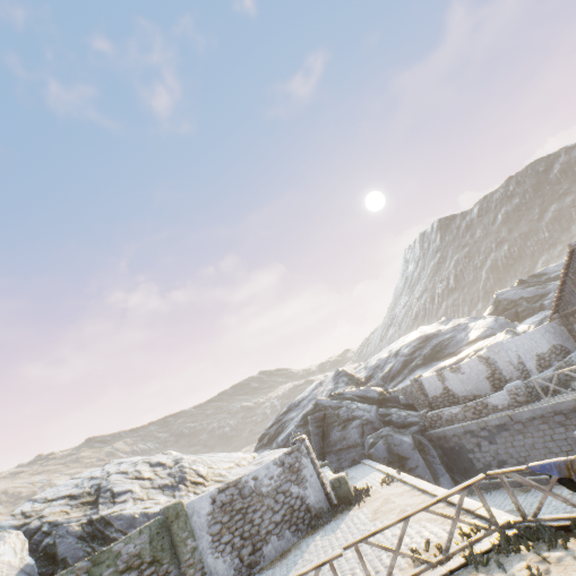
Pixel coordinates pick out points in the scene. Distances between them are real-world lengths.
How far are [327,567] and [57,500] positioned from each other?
15.8 m

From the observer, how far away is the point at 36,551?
14434mm

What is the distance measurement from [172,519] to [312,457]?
622 centimetres

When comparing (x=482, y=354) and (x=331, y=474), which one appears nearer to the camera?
(x=331, y=474)

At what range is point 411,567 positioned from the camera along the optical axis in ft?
25.7

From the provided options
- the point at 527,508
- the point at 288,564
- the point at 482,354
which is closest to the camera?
the point at 288,564

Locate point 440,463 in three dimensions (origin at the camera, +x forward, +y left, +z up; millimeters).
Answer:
(20231, -8734, -10139)

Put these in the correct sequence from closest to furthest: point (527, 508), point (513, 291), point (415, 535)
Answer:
point (415, 535)
point (527, 508)
point (513, 291)

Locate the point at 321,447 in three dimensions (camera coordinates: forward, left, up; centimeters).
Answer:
(2452, -235, -1117)

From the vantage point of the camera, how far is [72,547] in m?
12.1

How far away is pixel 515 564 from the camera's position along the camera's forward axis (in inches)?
252

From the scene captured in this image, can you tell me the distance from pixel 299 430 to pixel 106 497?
44.7 ft

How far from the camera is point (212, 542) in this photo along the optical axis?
11.6m

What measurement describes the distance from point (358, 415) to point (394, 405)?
3.00 meters

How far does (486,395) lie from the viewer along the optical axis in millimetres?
19605

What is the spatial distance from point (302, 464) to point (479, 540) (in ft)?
28.2

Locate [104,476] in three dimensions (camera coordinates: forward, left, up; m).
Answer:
(20.51, 10.64, -11.09)

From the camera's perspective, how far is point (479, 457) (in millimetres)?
19072

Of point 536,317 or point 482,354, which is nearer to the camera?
point 482,354

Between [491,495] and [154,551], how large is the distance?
16074 mm

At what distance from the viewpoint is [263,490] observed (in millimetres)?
13449

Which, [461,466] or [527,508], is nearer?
[527,508]

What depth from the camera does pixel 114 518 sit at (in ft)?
42.5
